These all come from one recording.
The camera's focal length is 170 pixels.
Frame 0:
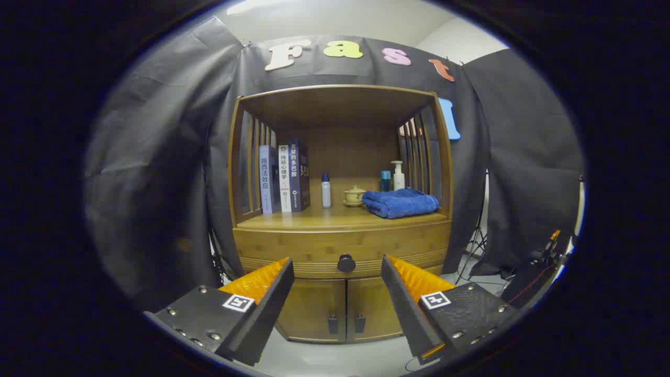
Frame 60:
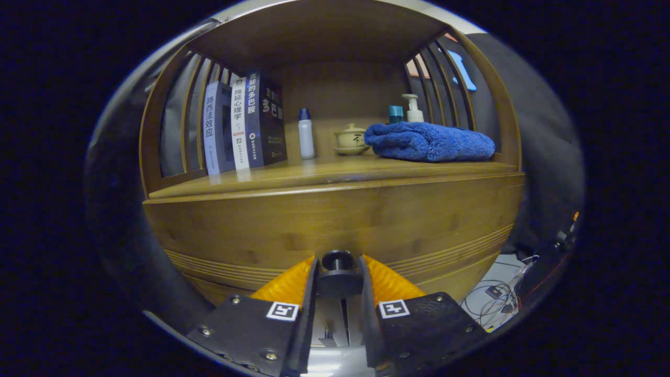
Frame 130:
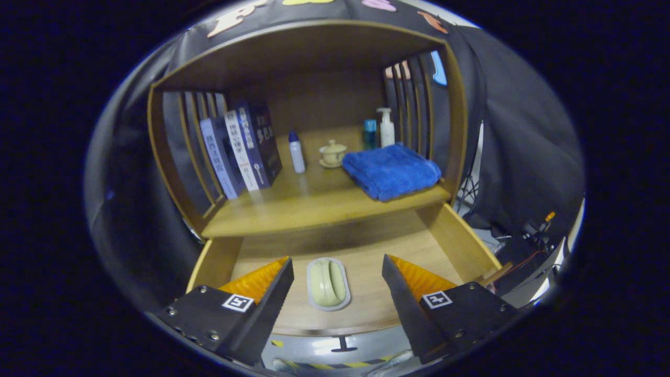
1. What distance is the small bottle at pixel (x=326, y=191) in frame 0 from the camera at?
It's about 0.622 meters away.
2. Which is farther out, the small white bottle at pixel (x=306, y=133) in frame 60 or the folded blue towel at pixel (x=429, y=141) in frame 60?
The small white bottle is the more distant one.
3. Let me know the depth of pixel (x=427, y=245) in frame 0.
0.358 meters or so.
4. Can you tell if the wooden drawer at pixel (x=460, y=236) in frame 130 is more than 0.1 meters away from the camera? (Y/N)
Y
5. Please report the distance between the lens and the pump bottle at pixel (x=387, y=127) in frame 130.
Somewhere near 0.465 meters.
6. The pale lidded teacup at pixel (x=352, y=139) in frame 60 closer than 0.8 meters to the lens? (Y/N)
Y
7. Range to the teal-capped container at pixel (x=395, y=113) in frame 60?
The camera is 0.367 meters from the teal-capped container at pixel (x=395, y=113) in frame 60.
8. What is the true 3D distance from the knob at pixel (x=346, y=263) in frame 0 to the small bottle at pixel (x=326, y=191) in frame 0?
~0.341 meters
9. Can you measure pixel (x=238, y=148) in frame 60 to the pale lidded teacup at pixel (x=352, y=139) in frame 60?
About 0.246 meters apart.
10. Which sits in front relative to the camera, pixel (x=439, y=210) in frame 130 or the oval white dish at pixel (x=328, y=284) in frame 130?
It's the oval white dish at pixel (x=328, y=284) in frame 130.
